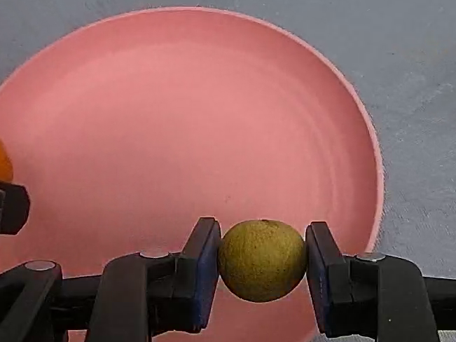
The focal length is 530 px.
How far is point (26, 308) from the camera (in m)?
0.07
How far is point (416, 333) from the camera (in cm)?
7.0
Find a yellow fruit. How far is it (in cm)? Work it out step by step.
Position in the image: (263, 255)
Opposite edges: (259, 220), (265, 301)
Apparent size = sqrt((265 - 259)^2 + (301 - 220)^2) = 81 px
Actual size: about 2.0 cm
Depth = focal length * actual size / apparent size = 530 * 2.0 / 81 = 13.1 cm
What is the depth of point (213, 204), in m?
0.23
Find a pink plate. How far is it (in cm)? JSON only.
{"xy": [150, 122], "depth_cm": 26.0}
